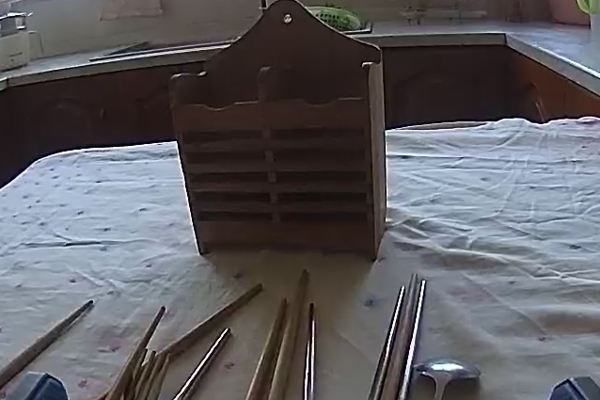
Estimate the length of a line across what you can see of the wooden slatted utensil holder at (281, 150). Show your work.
True span ≈ 18.8 cm
Opposite edges: (274, 1), (280, 251)
Apparent span = √((280 − 274)² + (251 − 1)²) = 250 px
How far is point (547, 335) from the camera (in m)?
0.295
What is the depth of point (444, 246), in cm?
40.5
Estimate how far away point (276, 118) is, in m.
0.381
